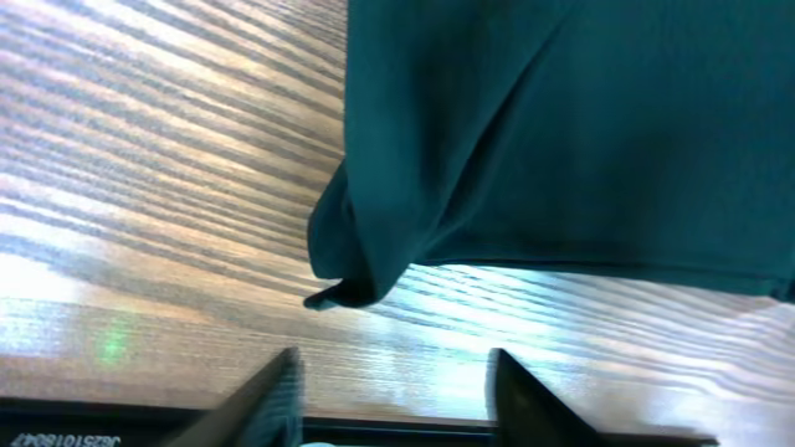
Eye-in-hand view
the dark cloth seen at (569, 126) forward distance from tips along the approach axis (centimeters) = 9.8
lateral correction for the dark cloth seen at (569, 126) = right
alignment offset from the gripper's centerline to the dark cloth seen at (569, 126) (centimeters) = 7.2 right and 3.5 up
